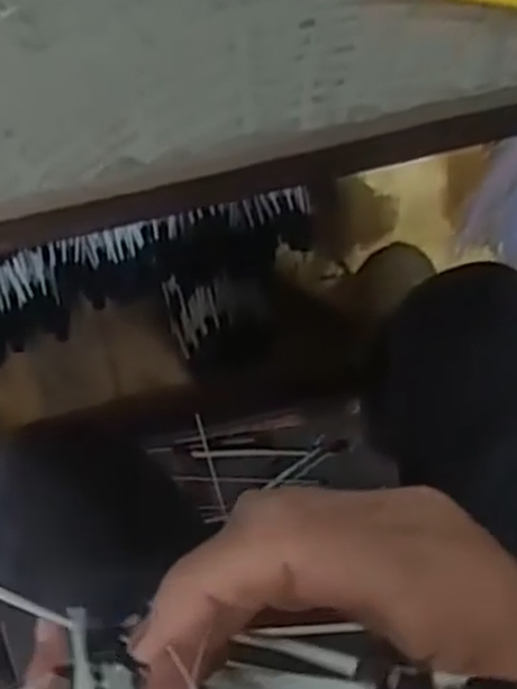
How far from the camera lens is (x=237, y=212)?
2.823 ft

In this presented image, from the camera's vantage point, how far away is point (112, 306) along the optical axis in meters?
0.96

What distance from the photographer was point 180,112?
0.30m

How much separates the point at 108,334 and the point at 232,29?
68.4cm

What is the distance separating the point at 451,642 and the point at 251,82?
0.20m

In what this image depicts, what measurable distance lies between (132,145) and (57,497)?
29.3 centimetres

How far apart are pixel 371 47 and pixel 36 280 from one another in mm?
646

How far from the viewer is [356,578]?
0.538 ft

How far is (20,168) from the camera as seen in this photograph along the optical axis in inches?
11.45

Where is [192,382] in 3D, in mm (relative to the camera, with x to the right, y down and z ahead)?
(-76, 46, 989)

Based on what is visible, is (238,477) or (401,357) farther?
(238,477)

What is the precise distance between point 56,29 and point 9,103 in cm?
3.1

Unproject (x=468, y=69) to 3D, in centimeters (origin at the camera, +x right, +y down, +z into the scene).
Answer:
(7.1, -9.2, 30.6)

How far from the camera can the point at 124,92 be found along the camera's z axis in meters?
0.30

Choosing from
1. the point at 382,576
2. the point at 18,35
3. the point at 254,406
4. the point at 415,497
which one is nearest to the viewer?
the point at 382,576

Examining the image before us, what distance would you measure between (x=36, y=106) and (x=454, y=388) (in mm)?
310

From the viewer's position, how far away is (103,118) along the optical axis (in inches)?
11.64

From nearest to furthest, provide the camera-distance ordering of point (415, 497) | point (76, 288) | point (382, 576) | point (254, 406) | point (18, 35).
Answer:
point (382, 576)
point (415, 497)
point (18, 35)
point (76, 288)
point (254, 406)

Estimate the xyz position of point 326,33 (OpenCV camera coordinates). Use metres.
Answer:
(0.023, -0.104, 0.308)

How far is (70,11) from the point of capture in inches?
12.09

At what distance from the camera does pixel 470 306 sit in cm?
52.2

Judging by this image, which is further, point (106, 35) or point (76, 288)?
point (76, 288)

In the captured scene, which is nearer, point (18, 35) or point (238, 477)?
point (18, 35)
